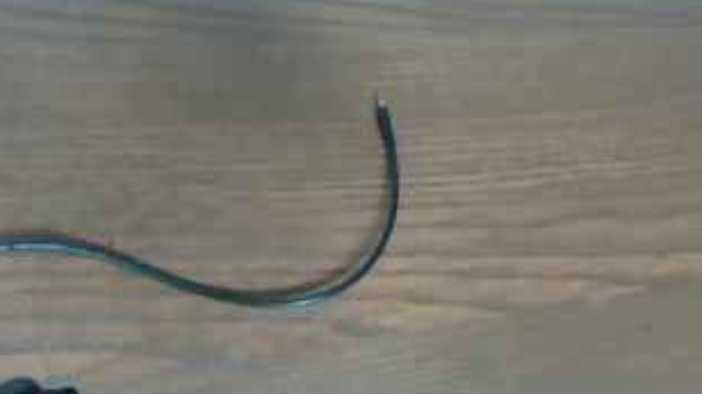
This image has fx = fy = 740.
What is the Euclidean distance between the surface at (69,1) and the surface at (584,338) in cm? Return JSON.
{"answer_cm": 37.0}
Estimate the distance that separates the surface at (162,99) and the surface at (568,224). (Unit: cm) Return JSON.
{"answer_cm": 26.3}
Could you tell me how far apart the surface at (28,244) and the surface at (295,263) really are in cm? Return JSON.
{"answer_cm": 13.9}
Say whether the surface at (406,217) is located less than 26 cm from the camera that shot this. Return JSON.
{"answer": false}
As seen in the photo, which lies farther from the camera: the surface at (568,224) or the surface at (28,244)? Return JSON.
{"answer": "surface at (568,224)"}
